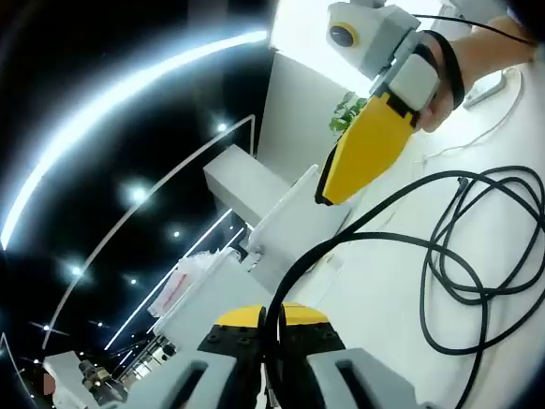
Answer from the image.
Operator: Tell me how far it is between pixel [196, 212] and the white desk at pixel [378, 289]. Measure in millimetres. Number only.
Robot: 4372
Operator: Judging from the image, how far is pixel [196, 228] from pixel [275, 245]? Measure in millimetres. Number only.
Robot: 4312
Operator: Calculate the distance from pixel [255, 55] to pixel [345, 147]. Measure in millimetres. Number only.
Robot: 3181
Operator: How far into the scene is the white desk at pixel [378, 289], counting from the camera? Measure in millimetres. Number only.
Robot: 232
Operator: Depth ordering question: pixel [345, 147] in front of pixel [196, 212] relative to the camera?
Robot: yes
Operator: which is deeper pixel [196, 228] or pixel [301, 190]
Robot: pixel [196, 228]
